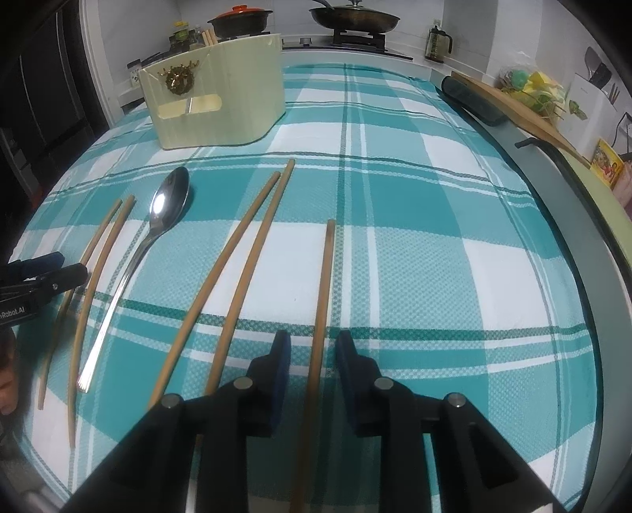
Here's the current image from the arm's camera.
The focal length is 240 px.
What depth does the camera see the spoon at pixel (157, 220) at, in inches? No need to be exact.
around 7 in
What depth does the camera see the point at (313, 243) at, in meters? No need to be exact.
around 0.16 m
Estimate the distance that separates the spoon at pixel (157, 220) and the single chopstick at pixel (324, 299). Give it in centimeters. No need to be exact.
around 15 cm
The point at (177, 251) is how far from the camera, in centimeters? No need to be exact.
around 16 cm
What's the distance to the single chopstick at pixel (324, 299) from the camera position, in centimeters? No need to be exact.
around 14 cm
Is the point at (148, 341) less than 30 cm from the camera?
yep
